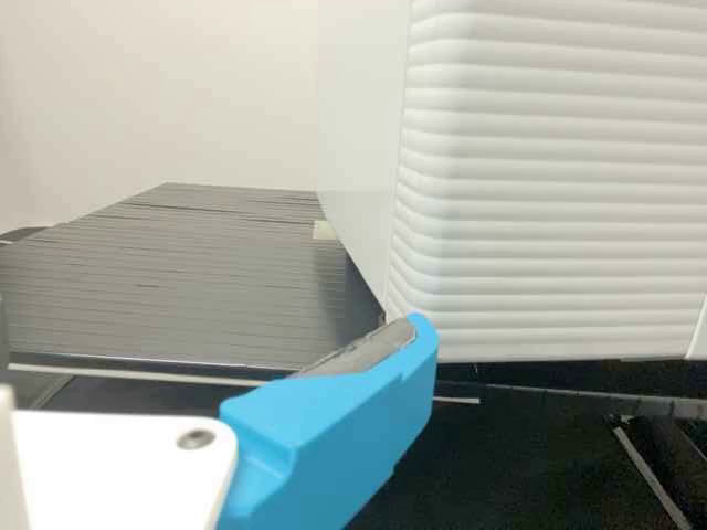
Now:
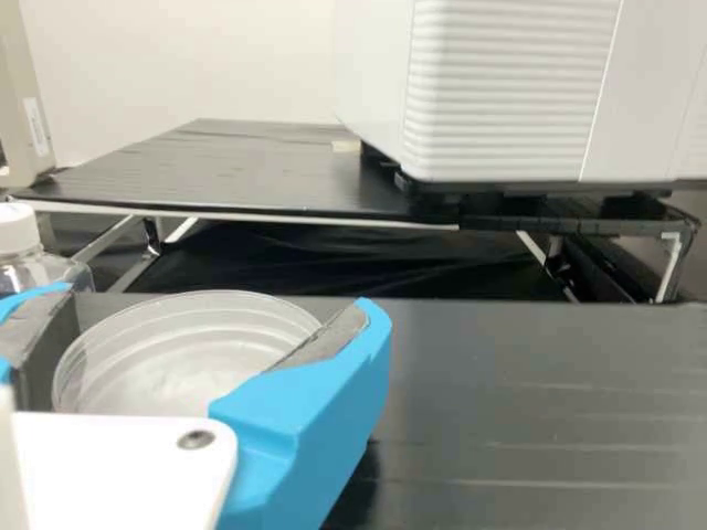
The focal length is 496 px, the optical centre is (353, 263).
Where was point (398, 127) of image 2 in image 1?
[383, 254]
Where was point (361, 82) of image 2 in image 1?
[341, 165]
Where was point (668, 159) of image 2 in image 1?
out of view
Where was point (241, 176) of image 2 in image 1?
[170, 287]
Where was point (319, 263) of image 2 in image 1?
hidden
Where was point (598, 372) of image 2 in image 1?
out of view
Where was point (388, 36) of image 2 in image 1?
[372, 113]
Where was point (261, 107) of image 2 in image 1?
[244, 168]
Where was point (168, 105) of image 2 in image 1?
[140, 163]
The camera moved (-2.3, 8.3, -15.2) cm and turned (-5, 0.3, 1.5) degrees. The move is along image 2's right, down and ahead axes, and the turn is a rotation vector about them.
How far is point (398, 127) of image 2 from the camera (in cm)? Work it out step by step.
Same point in image 1: (383, 254)
Lens distortion: small
Corrected for the turn = (383, 254) rotated by (5, -0.3, -1.5) degrees = (380, 210)
Parallax in y = 210 - 127 = 83 px
Pixels from centre = 210 - 263 = -53 px
Depth = (focal length * move down - pixels from centre * move ahead) / parallax = (496 * 8.3 - (-53) * (-15.2)) / 83 = (4116.8 - 805.6) / 83 = 3311.2 / 83 = 39.9 cm
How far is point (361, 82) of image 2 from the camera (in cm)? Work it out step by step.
Same point in image 1: (341, 165)
Lens distortion: small
Corrected for the turn = (341, 165) rotated by (5, -0.3, -1.5) degrees = (335, 119)
Parallax in y = 119 - 82 = 37 px
Pixels from centre = 119 - 263 = -144 px
Depth = (focal length * move down - pixels from centre * move ahead) / parallax = (496 * 8.3 - (-144) * (-15.2)) / 37 = (4116.8 - 2188.8) / 37 = 1928 / 37 = 52.1 cm
